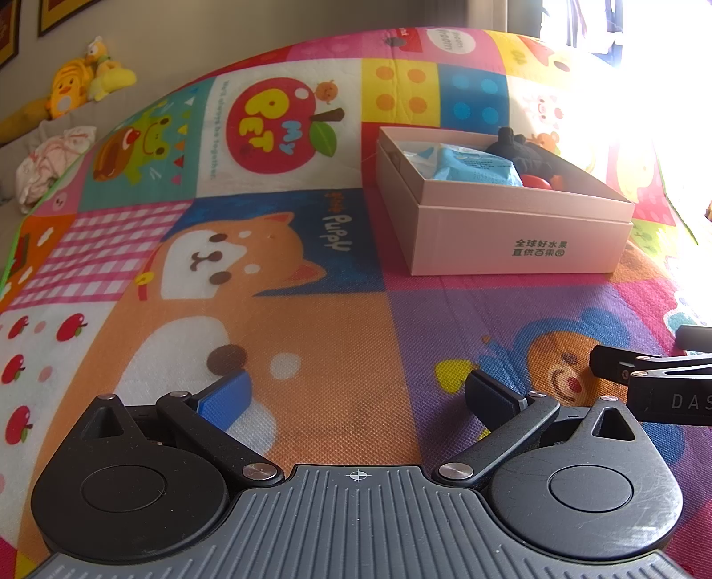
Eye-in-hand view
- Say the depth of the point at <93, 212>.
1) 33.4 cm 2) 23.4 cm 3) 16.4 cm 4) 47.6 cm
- 1
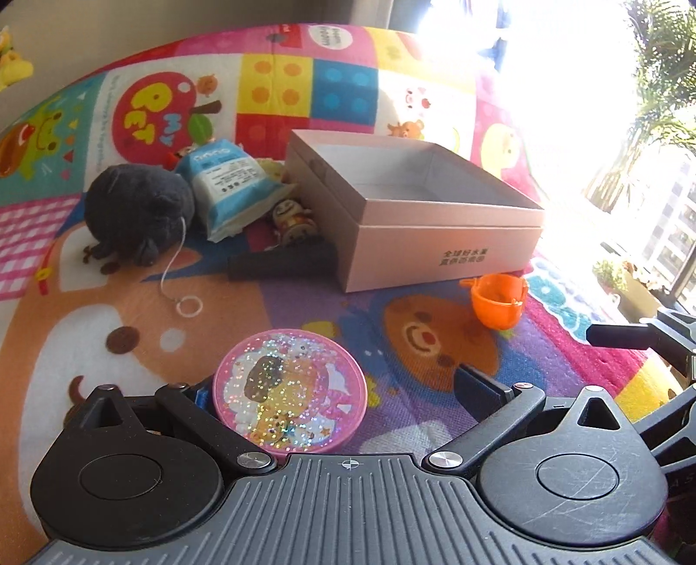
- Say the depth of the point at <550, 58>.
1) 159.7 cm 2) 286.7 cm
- 1
